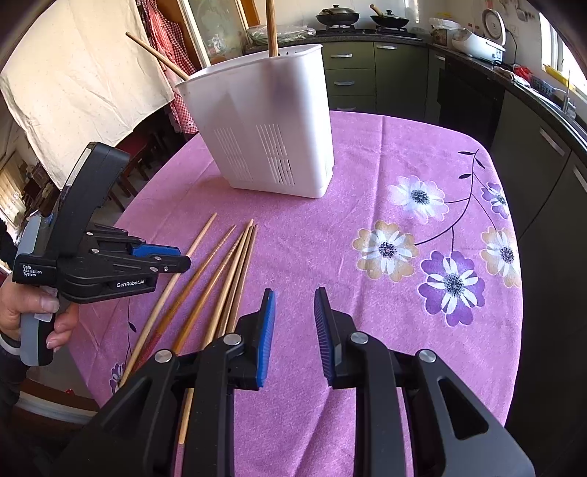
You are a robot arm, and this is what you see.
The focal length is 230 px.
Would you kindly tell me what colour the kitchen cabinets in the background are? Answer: The kitchen cabinets are dark green.
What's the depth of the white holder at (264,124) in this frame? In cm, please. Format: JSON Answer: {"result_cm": 18.1}
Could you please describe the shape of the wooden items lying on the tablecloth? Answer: Long, thin and straight
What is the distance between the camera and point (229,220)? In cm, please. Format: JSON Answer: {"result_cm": 25.8}
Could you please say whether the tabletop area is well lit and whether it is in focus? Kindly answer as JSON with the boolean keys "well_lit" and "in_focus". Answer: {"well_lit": true, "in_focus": true}
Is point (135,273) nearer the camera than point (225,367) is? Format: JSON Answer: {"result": false}
